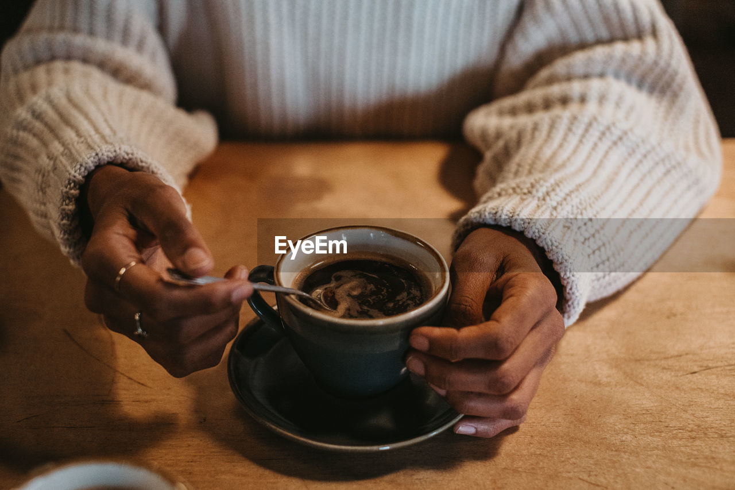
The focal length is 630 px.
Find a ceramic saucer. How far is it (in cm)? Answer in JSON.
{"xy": [324, 411], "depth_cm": 36.0}
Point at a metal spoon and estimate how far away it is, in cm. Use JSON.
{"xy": [256, 285], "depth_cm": 34.6}
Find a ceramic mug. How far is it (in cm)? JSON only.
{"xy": [354, 338], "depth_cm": 32.6}
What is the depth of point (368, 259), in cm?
39.6
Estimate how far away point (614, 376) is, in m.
0.409
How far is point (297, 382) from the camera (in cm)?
38.2
